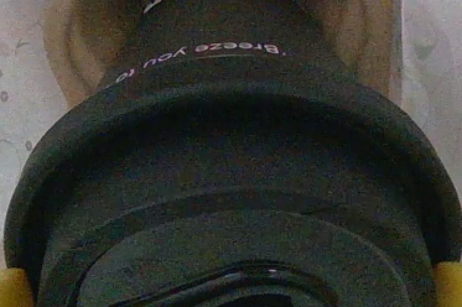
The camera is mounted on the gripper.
> How far is the fingertip position from the dark lidded cup at pixel x=227, y=168, in cm? Number only.
3.5
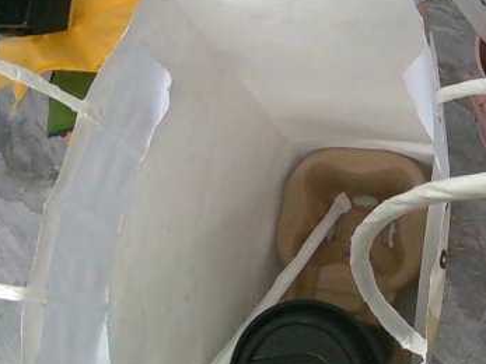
> How far is the fingertip position from the wrapped straw at pixel x=280, y=284, in cm? Number only.
28.6
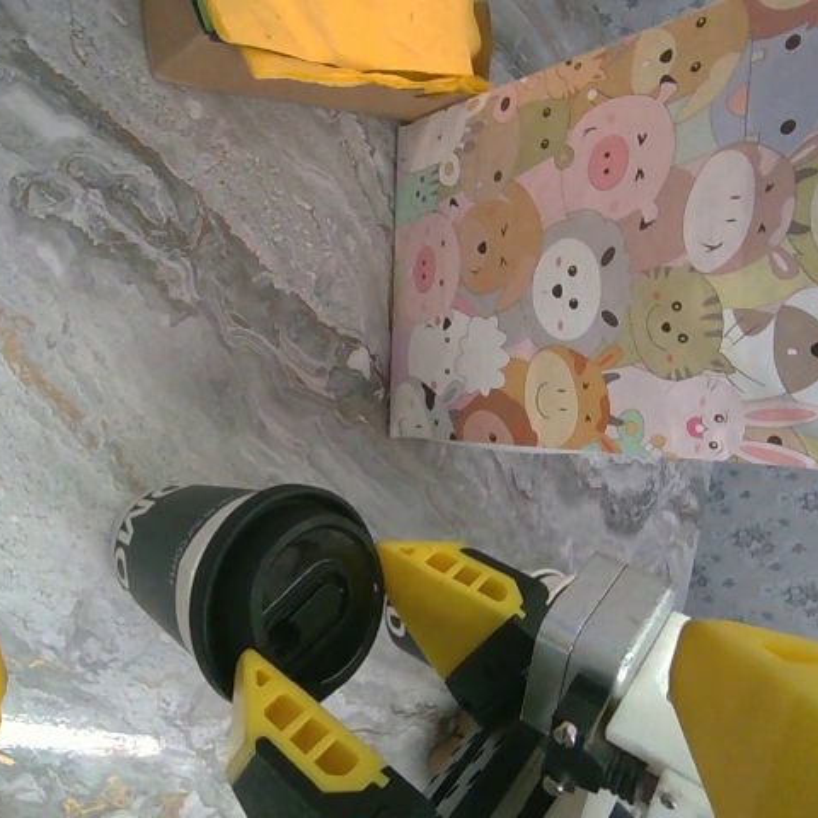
> How far is the fingertip position from the lidded cup at pixel x=264, y=588, in cm? Number only.
15.2
